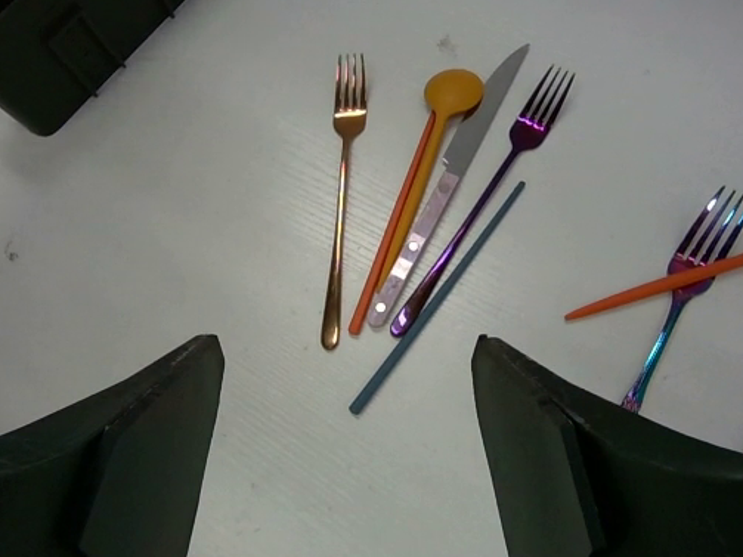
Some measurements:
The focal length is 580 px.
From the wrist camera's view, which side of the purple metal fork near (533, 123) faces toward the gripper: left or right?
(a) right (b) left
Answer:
(b) left
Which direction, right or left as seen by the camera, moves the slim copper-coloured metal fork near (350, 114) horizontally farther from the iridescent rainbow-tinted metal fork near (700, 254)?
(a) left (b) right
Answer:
(a) left
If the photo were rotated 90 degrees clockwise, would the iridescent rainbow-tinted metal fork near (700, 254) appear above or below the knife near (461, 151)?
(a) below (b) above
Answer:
(a) below
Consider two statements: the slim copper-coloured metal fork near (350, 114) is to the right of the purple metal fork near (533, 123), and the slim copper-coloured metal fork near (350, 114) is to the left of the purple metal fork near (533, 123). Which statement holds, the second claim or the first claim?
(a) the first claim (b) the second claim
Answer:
(b) the second claim
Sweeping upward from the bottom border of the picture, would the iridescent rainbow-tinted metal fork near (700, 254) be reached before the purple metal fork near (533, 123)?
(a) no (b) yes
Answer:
(b) yes
